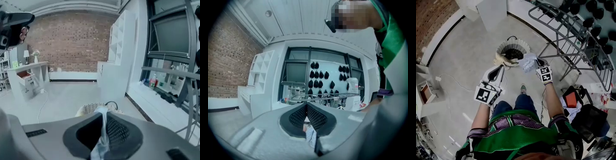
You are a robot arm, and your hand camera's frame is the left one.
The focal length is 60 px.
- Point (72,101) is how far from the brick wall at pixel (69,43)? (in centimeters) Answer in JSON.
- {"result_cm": 179.7}
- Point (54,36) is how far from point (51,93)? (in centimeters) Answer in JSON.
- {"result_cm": 184.4}
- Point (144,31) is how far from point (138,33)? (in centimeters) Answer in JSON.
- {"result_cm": 17.6}
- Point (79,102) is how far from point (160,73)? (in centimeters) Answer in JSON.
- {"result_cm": 182.6}
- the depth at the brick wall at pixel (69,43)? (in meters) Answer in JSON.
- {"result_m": 1.881}
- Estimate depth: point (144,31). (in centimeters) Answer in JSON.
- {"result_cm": 98.3}
